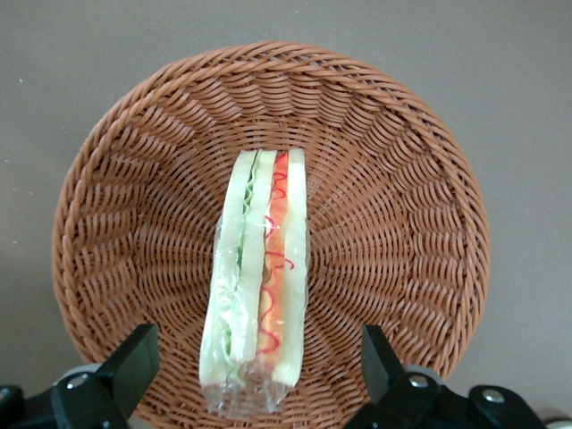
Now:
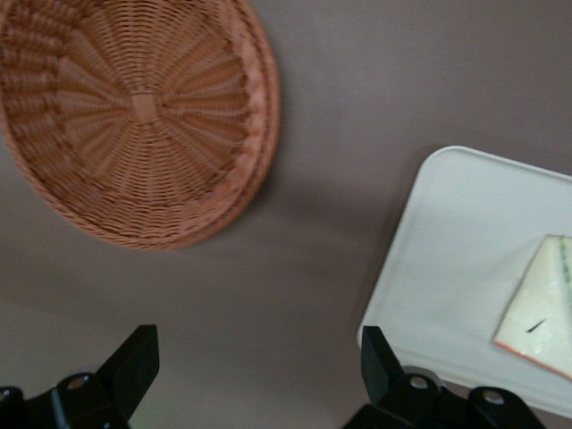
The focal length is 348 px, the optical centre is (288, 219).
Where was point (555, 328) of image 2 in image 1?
out of view
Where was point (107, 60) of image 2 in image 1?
hidden
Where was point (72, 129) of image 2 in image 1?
[150, 238]
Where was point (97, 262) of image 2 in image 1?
hidden
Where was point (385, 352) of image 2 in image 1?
on the gripper
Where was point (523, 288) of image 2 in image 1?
out of view
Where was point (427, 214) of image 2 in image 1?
out of view
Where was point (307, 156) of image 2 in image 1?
hidden
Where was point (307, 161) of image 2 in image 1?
hidden
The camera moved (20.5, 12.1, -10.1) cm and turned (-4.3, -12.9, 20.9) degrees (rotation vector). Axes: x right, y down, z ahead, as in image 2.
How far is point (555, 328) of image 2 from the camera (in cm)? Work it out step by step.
In image 1: out of view, so can't triangulate
Depth ≈ 39.4 cm
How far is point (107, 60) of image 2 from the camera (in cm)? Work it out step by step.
In image 1: hidden, so can't triangulate
Depth ≈ 36.1 cm
